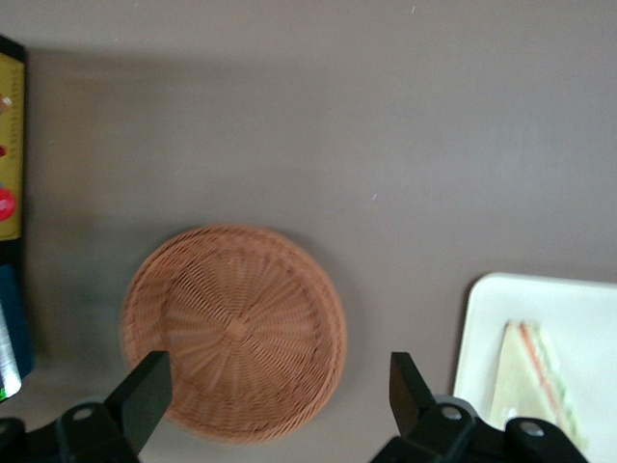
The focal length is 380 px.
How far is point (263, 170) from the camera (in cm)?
50.0
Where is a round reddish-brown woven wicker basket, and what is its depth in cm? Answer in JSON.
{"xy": [245, 313], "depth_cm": 51.2}
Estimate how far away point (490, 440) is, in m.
0.10
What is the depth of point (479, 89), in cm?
46.9
